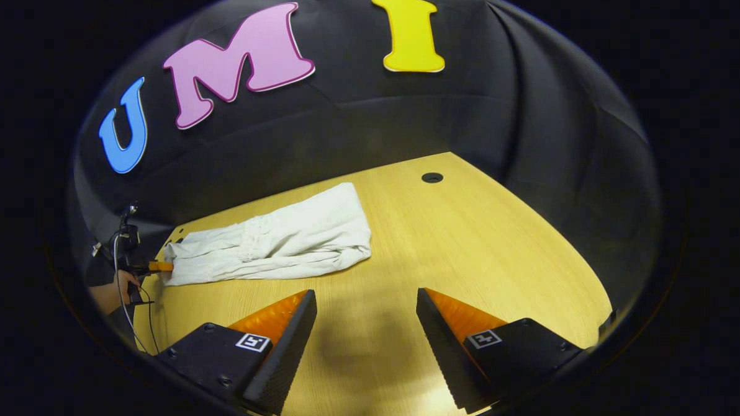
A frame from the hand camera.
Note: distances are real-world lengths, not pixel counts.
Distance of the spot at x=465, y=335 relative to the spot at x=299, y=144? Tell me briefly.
Estimated: 20.7 in.
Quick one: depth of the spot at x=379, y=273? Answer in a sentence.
I'd say 11.8 in.
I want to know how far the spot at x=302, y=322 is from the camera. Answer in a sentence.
The spot at x=302, y=322 sits about 4.0 in away.
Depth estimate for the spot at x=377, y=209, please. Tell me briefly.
About 17.3 in from the camera.
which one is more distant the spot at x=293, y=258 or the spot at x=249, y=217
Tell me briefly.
the spot at x=249, y=217
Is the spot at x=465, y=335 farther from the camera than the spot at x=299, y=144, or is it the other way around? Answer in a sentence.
My answer is the spot at x=299, y=144.
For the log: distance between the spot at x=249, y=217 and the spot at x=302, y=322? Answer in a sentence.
I'd say 20.0 in.
